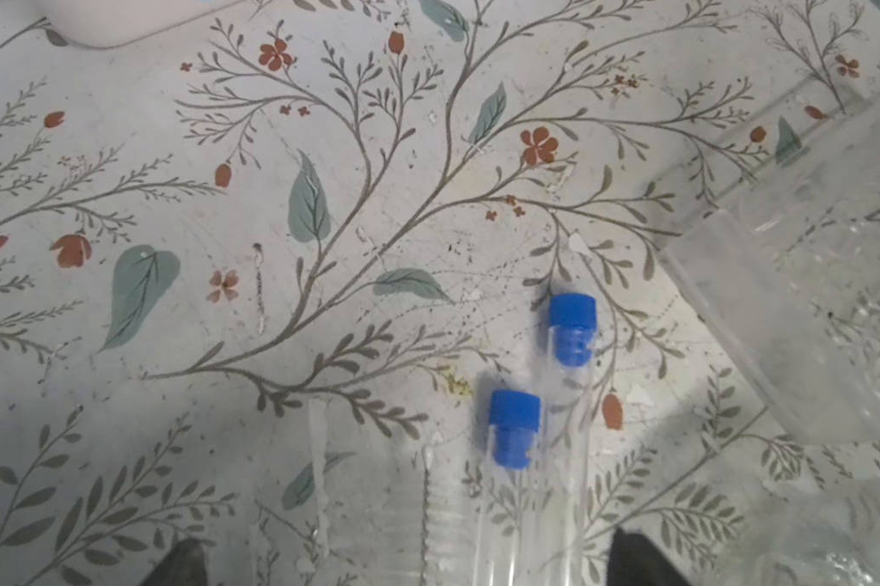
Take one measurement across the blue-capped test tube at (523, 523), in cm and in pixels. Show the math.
Actual size ≈ 3.0 cm
Edge pixels: (478, 521), (576, 527)
Size in the image = √((576 - 478)² + (527 - 521)²) = 98 px
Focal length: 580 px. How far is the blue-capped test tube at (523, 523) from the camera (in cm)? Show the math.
Depth = focal length × actual size / size in the image = 580 × 3.0 / 98 = 17.8 cm
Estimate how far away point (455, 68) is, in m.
0.23
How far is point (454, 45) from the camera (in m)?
0.23
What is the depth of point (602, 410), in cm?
19.2
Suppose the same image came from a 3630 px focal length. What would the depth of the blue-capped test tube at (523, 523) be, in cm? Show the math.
Depth = focal length × actual size / size in the image = 3630 × 3.0 / 98 = 111.1 cm
